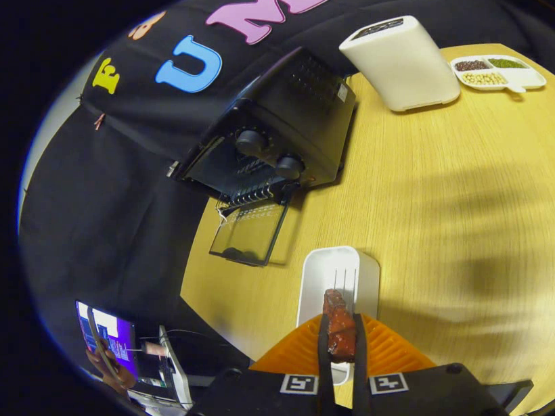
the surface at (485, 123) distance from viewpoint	16.5cm
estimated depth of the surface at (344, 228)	27.6cm
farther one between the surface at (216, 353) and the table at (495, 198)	the surface at (216, 353)
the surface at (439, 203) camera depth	18.6cm
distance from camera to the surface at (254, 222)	46.3cm
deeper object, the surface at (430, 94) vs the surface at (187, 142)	the surface at (187, 142)
